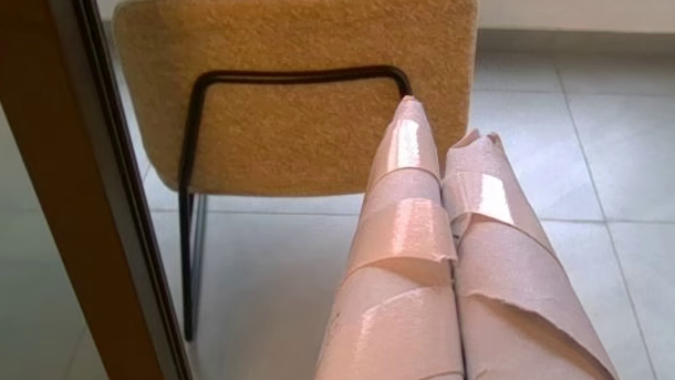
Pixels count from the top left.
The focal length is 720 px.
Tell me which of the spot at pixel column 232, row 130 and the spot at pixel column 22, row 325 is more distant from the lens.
The spot at pixel column 232, row 130
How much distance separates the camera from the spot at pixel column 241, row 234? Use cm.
Approx. 171.5 centimeters
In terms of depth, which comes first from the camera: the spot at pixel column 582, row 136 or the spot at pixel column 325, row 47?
The spot at pixel column 325, row 47
